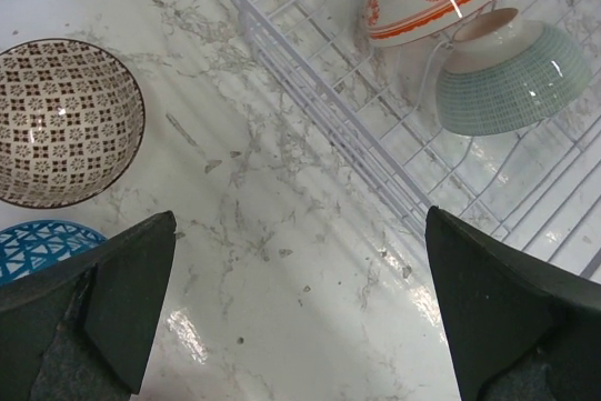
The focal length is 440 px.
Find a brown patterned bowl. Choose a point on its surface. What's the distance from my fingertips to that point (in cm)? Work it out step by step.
Where the fingertips would meet: pixel (299, 220), depth ≈ 14.9 cm
Brown patterned bowl: pixel (49, 117), depth ≈ 32.8 cm
Ahead = object depth − fingertip depth = 32.8 − 14.9 = 17.9 cm
Right of the fingertips ≈ -19.2 cm
Down from the fingertips ≈ -5.6 cm
Straight-line distance = √(ahead² + right² + down²) = √(17.9² + (-19.2)² + (-5.6)²) = 26.8 cm
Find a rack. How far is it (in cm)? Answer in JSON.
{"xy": [553, 187], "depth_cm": 40.6}
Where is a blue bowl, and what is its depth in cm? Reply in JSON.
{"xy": [24, 248], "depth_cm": 27.9}
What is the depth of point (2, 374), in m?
0.065
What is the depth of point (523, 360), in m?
0.083
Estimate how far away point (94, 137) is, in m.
0.334
